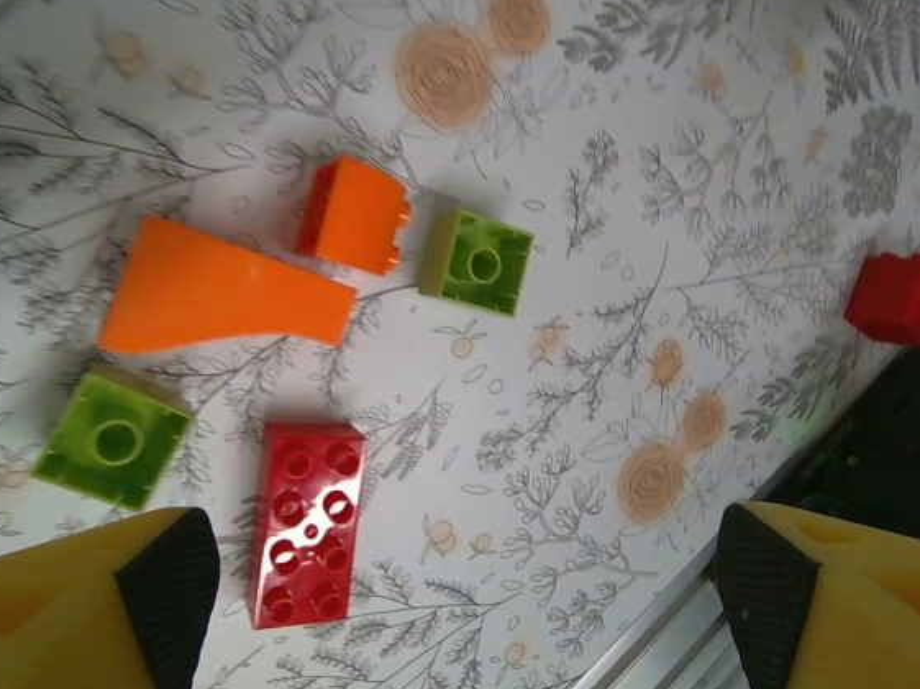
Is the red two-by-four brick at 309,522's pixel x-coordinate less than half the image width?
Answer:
Yes
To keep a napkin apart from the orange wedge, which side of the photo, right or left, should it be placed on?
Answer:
Right
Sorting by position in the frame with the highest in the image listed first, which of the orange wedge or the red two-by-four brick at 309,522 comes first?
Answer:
The orange wedge
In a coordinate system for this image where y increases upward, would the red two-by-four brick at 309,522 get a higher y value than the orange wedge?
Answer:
No
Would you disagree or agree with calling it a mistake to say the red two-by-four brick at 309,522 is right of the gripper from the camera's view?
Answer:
Agree
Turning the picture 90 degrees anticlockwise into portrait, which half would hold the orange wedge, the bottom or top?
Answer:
Bottom
